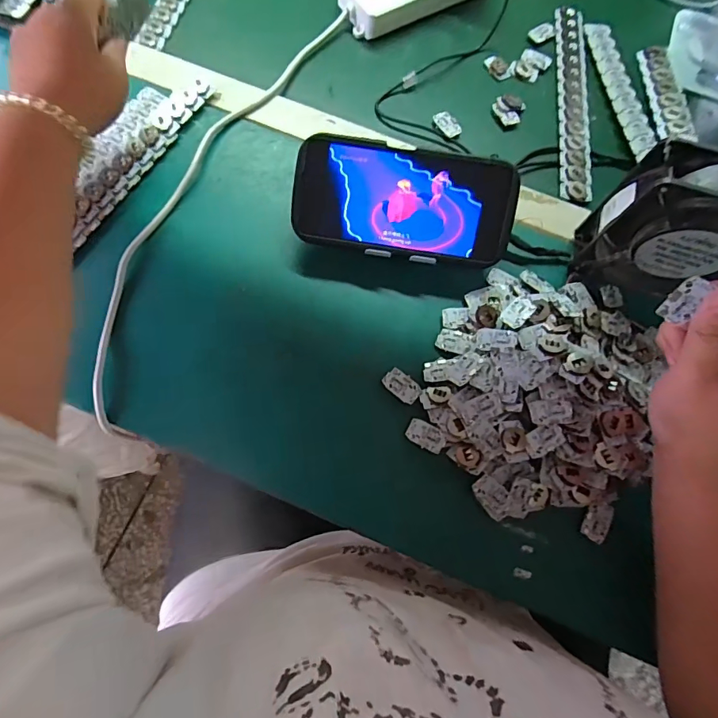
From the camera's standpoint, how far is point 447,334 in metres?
0.377

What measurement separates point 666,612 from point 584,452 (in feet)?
0.358

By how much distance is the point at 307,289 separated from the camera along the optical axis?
0.385m

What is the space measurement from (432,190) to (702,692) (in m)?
0.373

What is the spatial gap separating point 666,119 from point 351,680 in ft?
1.841

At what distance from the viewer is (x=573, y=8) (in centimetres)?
52.0

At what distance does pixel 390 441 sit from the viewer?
0.359 metres

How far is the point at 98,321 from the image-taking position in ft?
1.166

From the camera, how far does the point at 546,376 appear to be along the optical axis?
0.338 m

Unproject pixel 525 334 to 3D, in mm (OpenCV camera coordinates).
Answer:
(130, -19, 360)

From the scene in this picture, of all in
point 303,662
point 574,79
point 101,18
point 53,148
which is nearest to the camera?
point 303,662

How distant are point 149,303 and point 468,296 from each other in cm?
27.1

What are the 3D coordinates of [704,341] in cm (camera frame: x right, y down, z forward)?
(19.7, -1.0, 26.6)

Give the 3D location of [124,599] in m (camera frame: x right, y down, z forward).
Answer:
(-0.498, 0.508, 0.938)

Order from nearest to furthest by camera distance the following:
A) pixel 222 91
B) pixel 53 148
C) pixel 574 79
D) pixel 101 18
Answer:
pixel 53 148 < pixel 101 18 < pixel 222 91 < pixel 574 79

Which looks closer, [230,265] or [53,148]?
[53,148]

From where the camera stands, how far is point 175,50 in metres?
0.453

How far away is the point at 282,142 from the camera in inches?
16.75

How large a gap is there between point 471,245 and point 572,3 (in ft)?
1.272

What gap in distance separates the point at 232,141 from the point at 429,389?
296 mm

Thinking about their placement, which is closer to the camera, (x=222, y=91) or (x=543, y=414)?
(x=543, y=414)

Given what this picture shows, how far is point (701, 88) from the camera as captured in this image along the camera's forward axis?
0.494 meters

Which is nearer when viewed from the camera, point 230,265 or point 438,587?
point 438,587
